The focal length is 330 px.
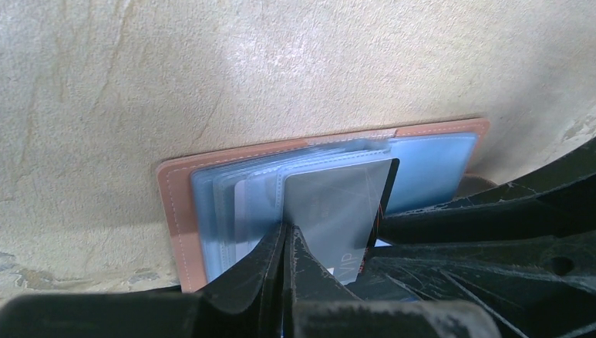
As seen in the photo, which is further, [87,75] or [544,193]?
[544,193]

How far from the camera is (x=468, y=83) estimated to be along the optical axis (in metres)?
0.151

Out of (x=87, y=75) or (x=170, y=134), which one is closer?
(x=87, y=75)

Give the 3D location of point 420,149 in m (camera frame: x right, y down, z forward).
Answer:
(0.059, -0.009, 0.159)

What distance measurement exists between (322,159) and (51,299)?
113mm

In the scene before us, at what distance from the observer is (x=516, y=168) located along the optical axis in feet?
0.722

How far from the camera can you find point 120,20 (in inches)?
3.47

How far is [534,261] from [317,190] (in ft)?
0.297

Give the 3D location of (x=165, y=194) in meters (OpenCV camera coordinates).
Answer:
(-0.051, 0.010, 0.128)

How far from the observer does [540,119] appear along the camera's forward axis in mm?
192

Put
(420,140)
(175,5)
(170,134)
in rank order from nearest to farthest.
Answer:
1. (175,5)
2. (170,134)
3. (420,140)

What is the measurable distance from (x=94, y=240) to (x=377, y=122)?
12.6 centimetres

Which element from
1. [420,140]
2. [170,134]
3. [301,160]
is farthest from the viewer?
[420,140]

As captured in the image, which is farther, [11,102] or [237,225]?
[237,225]

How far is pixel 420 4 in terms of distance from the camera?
116 mm

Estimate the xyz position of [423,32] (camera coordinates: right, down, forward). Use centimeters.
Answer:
(4.7, -5.1, 12.4)

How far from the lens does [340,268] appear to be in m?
0.180

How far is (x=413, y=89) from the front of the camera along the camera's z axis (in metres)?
0.141

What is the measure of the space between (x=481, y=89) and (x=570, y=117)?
9.6 cm

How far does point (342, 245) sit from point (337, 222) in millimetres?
18

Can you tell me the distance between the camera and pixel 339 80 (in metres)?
0.125

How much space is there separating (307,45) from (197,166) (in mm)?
59

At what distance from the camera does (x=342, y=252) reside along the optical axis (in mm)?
173
